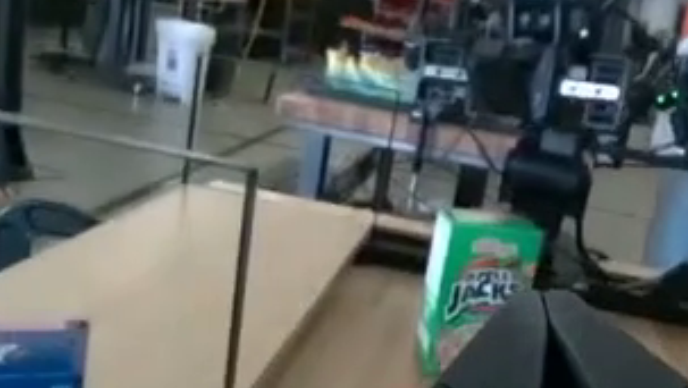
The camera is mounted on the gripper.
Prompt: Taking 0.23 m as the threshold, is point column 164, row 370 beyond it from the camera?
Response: Yes.

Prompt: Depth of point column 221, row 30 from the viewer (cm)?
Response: Around 460.2 cm.

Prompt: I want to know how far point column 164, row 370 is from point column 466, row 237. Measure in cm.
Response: Around 21.9 cm.

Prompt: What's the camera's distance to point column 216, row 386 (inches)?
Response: Around 16.5 in.

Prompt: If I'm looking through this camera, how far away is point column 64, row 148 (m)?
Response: Around 4.011 m.

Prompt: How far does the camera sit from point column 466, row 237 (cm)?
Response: Around 52.6 cm.

